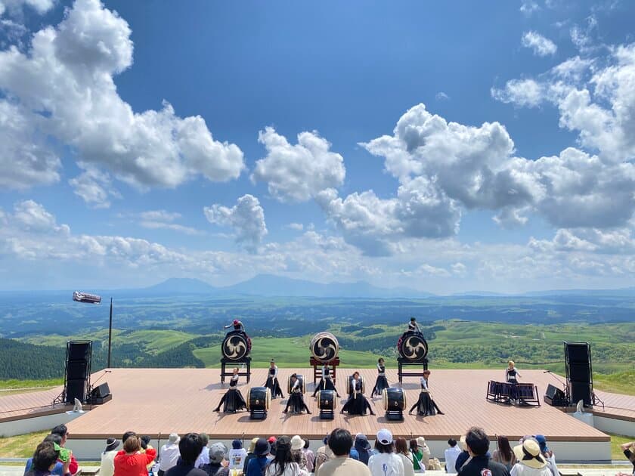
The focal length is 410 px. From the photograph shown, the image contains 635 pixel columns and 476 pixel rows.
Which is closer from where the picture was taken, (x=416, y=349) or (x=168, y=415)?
(x=168, y=415)

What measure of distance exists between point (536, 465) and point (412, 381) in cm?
1805

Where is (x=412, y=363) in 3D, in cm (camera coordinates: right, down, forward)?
(484, 638, 2092)

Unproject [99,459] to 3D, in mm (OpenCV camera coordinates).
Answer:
(-7252, 7378, 13648)

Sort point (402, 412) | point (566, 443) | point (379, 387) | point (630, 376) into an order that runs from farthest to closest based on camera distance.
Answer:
1. point (630, 376)
2. point (379, 387)
3. point (402, 412)
4. point (566, 443)

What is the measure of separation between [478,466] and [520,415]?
13127 millimetres

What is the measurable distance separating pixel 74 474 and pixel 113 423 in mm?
8132

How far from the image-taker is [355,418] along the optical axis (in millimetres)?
15977

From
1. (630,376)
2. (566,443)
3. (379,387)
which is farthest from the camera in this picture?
(630,376)

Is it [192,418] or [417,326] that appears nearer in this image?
[192,418]

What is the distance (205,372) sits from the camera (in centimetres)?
2542

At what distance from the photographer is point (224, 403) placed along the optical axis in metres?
17.6

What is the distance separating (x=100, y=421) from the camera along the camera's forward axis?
50.9 ft

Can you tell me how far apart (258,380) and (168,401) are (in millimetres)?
5747

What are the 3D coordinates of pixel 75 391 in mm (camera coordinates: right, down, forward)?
(-10381, 6612, 17641)

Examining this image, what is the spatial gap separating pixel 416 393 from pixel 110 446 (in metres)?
15.7

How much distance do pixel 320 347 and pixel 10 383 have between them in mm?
18851

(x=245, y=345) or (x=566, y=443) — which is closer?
(x=566, y=443)

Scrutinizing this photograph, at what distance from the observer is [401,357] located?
21.1m

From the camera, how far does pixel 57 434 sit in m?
7.36

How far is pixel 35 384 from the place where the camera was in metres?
24.0

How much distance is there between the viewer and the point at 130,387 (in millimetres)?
21297

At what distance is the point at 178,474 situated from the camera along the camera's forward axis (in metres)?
4.91
